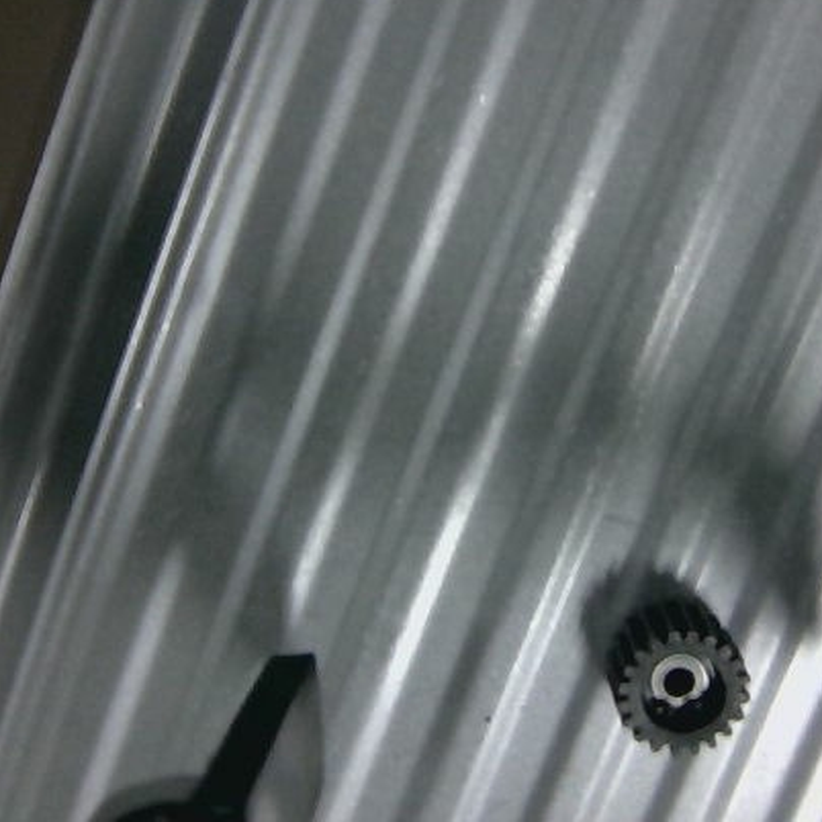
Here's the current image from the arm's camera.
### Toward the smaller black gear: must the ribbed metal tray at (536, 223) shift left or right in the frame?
right

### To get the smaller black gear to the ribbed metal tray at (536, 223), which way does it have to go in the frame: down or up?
up

